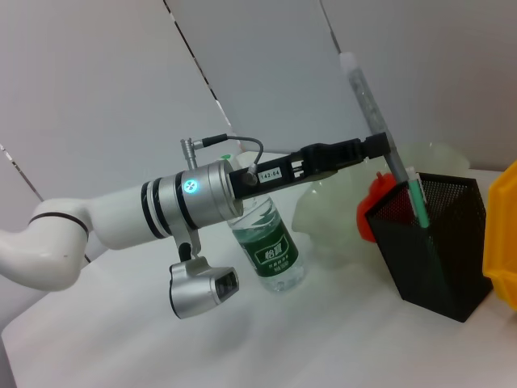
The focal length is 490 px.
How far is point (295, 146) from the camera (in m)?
0.948
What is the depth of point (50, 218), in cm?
46.8
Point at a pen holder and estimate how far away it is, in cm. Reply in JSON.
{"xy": [435, 262], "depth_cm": 41.2}
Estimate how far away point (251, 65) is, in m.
0.893
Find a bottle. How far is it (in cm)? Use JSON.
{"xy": [261, 232], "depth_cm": 55.7}
